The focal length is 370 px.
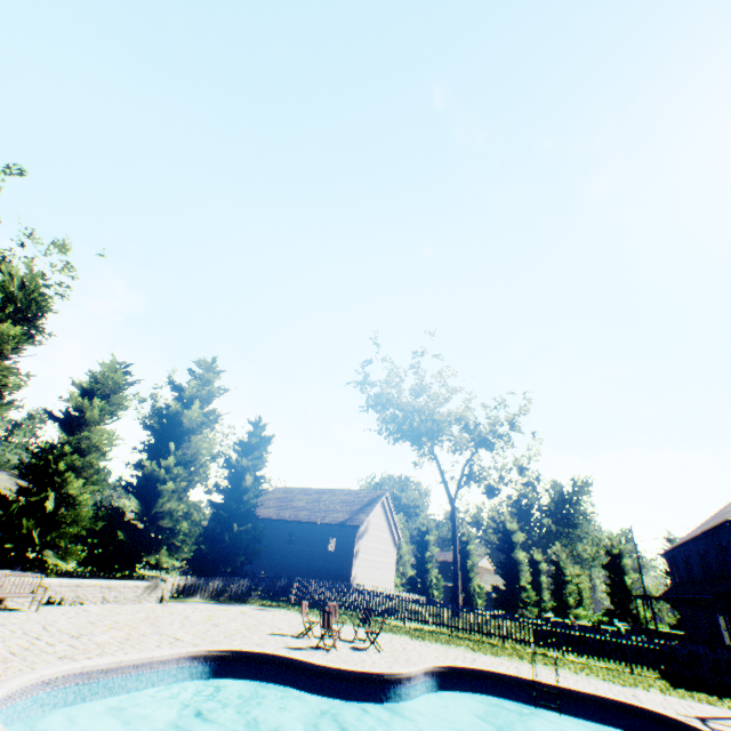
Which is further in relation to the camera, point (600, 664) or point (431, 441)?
point (431, 441)

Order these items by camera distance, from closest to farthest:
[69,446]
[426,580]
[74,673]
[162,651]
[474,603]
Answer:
1. [74,673]
2. [162,651]
3. [69,446]
4. [474,603]
5. [426,580]

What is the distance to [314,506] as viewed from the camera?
133ft

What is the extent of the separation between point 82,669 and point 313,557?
30436 millimetres

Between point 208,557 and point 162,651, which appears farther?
point 208,557

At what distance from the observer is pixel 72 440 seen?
1611 cm

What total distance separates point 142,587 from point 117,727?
29.8 feet

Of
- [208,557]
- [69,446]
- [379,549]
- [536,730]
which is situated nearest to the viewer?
[536,730]

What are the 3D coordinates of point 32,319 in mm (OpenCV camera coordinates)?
(-14127, -1963, 15508)

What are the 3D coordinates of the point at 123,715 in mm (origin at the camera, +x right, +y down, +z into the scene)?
(-5597, 8111, 8469)

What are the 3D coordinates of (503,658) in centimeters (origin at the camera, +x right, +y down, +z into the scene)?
(567, 1207, 1505)

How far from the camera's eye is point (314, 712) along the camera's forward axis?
991cm

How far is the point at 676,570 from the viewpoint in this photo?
3089cm

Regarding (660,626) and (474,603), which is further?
(660,626)

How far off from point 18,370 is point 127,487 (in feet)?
28.2

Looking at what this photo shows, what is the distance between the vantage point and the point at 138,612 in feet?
46.3

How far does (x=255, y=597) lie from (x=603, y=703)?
1892 centimetres

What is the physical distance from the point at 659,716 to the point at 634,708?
62 cm

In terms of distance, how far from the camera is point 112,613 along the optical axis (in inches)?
524

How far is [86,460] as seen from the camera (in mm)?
16312

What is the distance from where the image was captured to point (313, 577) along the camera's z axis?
3478cm

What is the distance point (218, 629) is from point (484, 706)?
937 centimetres

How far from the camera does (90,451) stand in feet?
56.0
